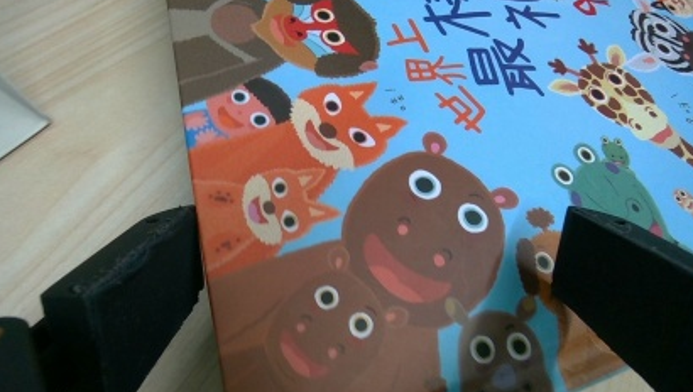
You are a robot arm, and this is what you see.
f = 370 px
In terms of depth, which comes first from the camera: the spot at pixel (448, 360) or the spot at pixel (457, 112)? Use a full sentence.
Out of the spot at pixel (448, 360) and the spot at pixel (457, 112), closest to the camera is the spot at pixel (448, 360).

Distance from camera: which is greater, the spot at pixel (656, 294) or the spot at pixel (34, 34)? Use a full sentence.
Looking at the spot at pixel (656, 294) and the spot at pixel (34, 34), the one further back is the spot at pixel (34, 34).

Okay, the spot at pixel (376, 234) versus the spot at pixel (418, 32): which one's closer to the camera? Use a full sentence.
In the comparison between the spot at pixel (376, 234) and the spot at pixel (418, 32), the closer to the camera is the spot at pixel (376, 234).

